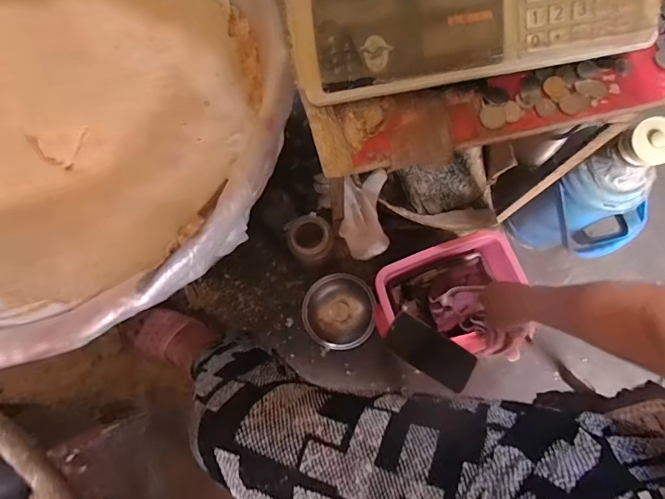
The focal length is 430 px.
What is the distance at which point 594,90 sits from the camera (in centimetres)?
39.3

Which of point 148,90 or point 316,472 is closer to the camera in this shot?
point 316,472

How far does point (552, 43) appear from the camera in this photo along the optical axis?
0.365 m

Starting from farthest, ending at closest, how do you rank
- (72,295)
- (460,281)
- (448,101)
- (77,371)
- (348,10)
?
(77,371) → (460,281) → (72,295) → (448,101) → (348,10)

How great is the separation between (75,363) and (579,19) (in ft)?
3.373

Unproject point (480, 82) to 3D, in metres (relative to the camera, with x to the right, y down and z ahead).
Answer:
(0.146, -0.164, 0.402)

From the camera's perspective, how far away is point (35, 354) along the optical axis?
48.6cm

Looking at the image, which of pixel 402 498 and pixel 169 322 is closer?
pixel 402 498

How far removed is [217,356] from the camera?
1.953ft

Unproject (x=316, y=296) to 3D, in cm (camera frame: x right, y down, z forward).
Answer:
(-3.0, 9.5, 88.5)

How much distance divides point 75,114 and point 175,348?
0.454 metres

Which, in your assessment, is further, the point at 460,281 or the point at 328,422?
the point at 460,281

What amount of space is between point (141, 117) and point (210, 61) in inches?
5.49

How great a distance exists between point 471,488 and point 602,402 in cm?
28.8

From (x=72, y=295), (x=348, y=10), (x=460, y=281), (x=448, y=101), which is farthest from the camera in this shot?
(x=460, y=281)

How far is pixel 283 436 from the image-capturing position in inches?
16.52

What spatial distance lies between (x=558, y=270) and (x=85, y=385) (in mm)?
1028

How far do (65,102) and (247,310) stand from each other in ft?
1.625

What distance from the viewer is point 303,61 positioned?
366 mm

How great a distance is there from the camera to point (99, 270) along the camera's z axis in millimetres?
645

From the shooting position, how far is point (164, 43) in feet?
2.267

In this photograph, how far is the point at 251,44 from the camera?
724 millimetres

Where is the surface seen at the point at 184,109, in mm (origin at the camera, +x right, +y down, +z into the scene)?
(-232, -222, 679)
